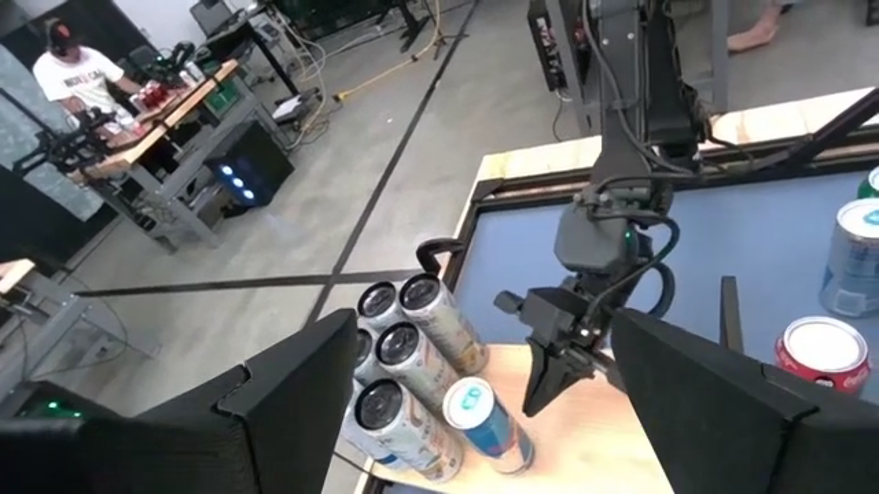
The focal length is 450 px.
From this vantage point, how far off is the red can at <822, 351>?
37.3 centimeters
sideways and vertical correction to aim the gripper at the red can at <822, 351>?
31.1 centimeters right / 15.2 centimeters down
